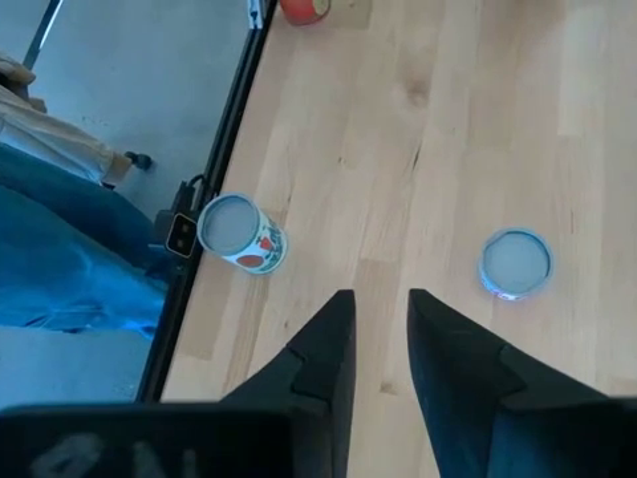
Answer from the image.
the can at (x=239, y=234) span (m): 0.101
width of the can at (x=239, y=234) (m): 0.060
